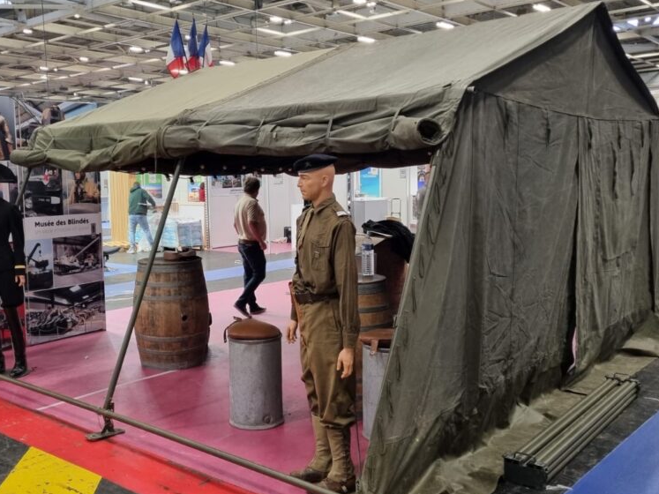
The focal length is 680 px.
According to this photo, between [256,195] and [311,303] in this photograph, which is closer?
[311,303]

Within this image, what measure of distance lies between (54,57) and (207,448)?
17.5 meters

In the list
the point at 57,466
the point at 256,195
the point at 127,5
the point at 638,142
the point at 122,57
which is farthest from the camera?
the point at 122,57

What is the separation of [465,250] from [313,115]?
1161mm

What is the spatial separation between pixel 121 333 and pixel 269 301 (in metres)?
2.58

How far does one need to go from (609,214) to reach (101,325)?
5.58m

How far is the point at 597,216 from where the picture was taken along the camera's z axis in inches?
226

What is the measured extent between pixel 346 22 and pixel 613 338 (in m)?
11.6

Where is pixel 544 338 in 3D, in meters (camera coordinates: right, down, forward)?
(1.55, 0.66, 5.05)

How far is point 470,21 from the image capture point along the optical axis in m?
15.8

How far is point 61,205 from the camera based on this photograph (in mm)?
7389

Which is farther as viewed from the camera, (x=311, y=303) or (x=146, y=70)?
(x=146, y=70)

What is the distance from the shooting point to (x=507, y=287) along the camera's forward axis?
175 inches

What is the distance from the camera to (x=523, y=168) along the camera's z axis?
15.0 ft

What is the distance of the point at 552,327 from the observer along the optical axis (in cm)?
516

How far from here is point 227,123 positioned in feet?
14.1

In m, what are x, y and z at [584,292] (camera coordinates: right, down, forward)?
(2.00, 0.36, 5.52)

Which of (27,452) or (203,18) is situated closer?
(27,452)

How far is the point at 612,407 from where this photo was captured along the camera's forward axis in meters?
5.11

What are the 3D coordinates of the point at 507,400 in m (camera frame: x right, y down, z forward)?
(1.17, 1.01, 4.59)

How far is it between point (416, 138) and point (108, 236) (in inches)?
700

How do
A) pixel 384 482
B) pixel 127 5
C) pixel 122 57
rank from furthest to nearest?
pixel 122 57
pixel 127 5
pixel 384 482

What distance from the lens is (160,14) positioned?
14.2 meters
